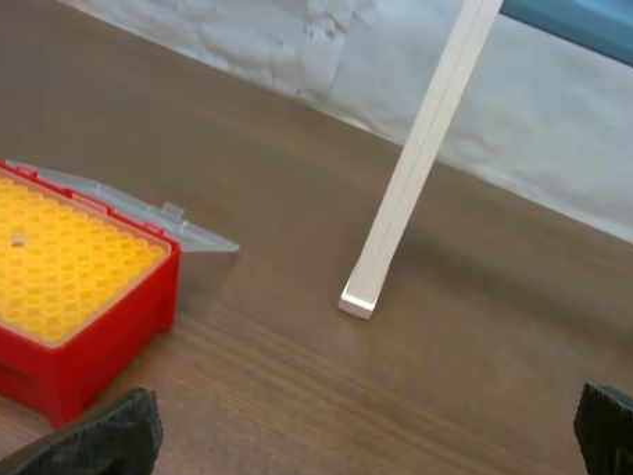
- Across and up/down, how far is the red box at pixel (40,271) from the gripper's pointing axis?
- Go 15.3 cm left and 3.2 cm down.
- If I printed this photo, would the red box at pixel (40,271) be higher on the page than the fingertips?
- Yes.
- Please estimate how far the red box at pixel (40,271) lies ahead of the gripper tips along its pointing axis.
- Roughly 10.2 cm ahead of the tips.
